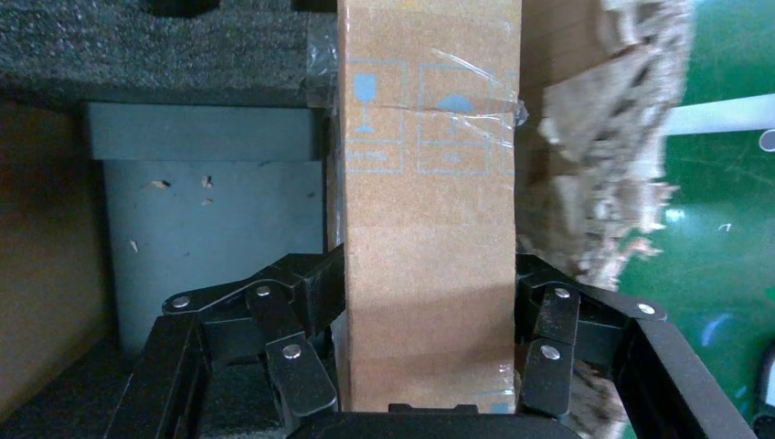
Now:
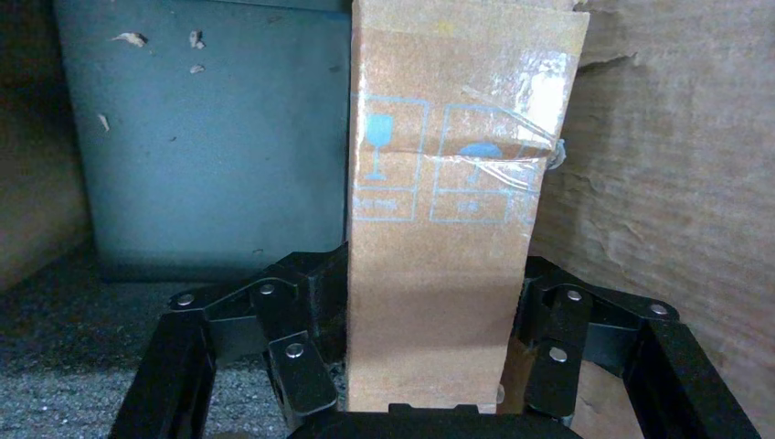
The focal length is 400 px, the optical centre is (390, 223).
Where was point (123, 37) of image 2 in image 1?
[152, 184]
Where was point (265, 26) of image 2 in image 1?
[258, 169]
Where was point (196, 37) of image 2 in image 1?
[206, 180]
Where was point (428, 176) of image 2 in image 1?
moved
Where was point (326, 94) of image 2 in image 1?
[305, 212]
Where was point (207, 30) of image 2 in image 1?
[215, 175]
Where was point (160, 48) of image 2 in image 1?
[179, 190]
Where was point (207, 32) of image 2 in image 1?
[215, 176]
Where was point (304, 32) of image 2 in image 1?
[287, 170]
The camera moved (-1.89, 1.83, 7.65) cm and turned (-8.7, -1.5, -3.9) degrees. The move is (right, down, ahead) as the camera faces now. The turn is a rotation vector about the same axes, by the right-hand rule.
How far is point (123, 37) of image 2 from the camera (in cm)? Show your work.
In image 1: (152, 184)
Lens distortion: small
With the camera's turn undone = (152, 184) rotated by (8.7, 1.5, 3.9) degrees = (164, 106)
Shift in y = 106 − 37 = 69 px
Pixels from centre = 106 − 223 = -117 px
Depth = (focal length × move down − pixels from centre × move ahead) ÷ shift = (400 × 1.83 − (-117) × 7.65) ÷ 69 = (732 − (-895.05)) ÷ 69 = 1627.05 ÷ 69 = 23.6 cm
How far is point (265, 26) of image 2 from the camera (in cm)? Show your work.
In image 1: (258, 169)
Lens distortion: small
With the camera's turn undone = (258, 169) rotated by (8.7, 1.5, 3.9) degrees = (271, 97)
Shift in y = 97 − 26 = 71 px
Pixels from centre = 97 − 223 = -126 px
Depth = (focal length × move down − pixels from centre × move ahead) ÷ shift = (400 × 1.83 − (-126) × 7.65) ÷ 71 = (732 − (-963.9)) ÷ 71 = 1695.9 ÷ 71 = 23.9 cm
